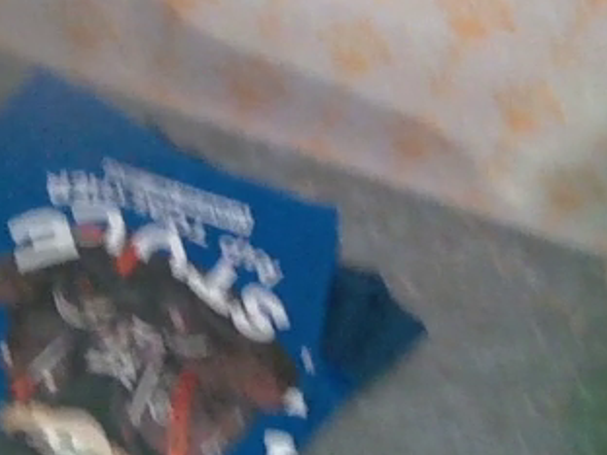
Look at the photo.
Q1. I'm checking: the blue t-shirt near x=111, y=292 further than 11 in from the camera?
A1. yes

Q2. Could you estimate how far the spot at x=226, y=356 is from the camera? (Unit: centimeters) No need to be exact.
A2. 42

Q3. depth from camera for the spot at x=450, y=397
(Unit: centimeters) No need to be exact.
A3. 52

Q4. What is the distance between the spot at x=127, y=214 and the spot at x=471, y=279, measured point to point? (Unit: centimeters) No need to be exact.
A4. 27

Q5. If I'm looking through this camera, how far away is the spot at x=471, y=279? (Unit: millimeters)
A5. 588

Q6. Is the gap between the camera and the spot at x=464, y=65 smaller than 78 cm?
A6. yes

